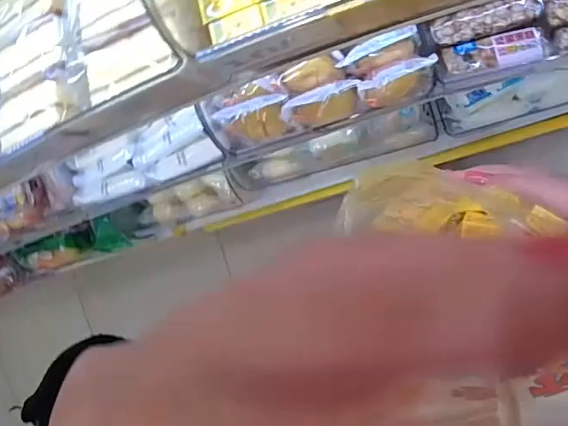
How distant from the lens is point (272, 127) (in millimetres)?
557

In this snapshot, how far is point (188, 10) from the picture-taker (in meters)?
0.359

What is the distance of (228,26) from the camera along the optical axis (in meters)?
0.354

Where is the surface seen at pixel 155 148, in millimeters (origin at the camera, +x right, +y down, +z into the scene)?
(-156, -74, 615)

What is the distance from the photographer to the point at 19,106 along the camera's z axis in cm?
41.3

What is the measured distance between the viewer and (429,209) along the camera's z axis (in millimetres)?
368

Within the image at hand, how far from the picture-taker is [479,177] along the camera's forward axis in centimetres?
39.9

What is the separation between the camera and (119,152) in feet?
2.088

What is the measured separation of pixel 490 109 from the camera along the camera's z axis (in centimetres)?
73.6

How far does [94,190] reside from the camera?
0.650 m
